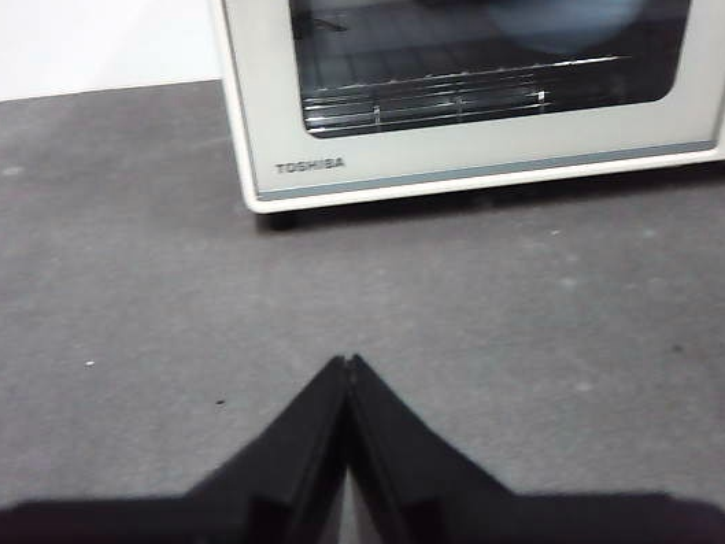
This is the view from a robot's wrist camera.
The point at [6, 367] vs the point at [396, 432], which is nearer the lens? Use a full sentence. In the depth comparison of the point at [6, 367] and the point at [396, 432], the closer one is the point at [396, 432].
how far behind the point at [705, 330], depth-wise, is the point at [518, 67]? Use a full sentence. The point at [518, 67] sits deeper in the scene than the point at [705, 330], by 4.7 centimetres.
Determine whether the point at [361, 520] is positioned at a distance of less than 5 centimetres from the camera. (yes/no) no
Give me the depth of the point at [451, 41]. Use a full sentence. Relative to the camera, the point at [451, 41] sits at a depth of 34.3 centimetres.
